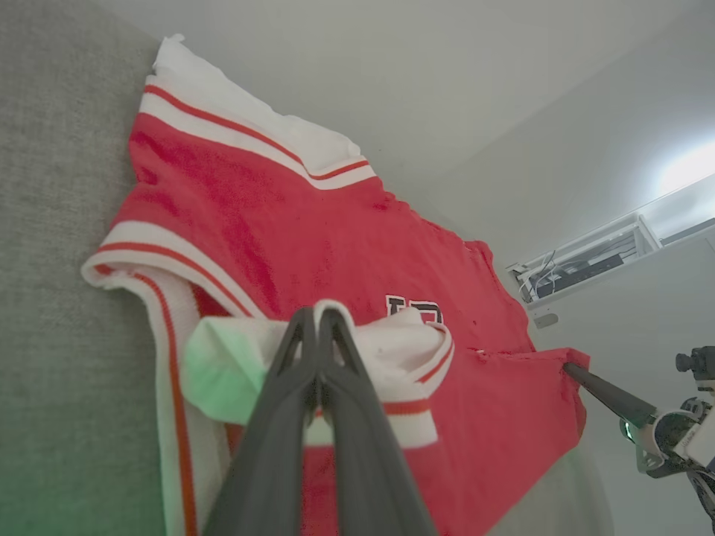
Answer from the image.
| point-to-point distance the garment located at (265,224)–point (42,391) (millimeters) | 109 |
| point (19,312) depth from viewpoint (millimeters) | 96 |
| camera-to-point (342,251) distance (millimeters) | 219 |
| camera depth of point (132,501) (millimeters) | 96 |
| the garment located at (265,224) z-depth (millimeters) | 176 |
